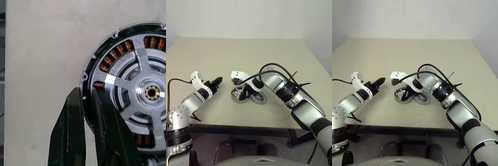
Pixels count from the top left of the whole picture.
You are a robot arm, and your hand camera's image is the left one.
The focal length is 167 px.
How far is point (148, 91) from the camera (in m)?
0.09
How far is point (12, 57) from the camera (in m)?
0.18
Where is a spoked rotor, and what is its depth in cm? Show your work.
Position in the image: (151, 92)
Endpoints: (143, 22), (143, 154)
Apparent span = 154 − 22 = 132 px
Actual span ≈ 7.4 cm
Distance = focal length × actual span / apparent span = 167 × 7.4 / 132 = 9.4 cm
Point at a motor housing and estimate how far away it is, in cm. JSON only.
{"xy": [153, 43], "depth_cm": 9.6}
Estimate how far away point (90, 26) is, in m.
0.16
